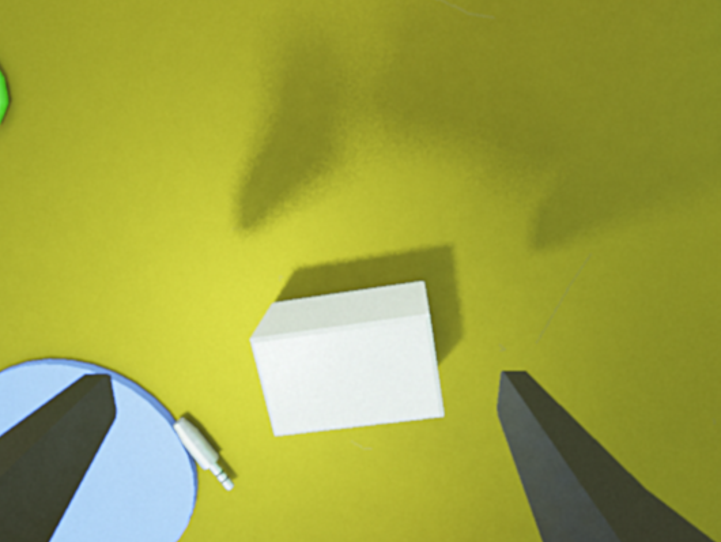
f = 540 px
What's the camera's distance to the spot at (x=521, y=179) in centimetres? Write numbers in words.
Eighteen centimetres.
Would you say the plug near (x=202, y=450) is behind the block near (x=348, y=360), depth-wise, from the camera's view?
Yes.
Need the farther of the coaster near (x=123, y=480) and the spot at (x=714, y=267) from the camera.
The coaster near (x=123, y=480).
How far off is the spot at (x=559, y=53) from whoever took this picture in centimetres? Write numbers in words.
Seventeen centimetres.
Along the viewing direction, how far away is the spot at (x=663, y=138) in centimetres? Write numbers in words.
Seventeen centimetres.
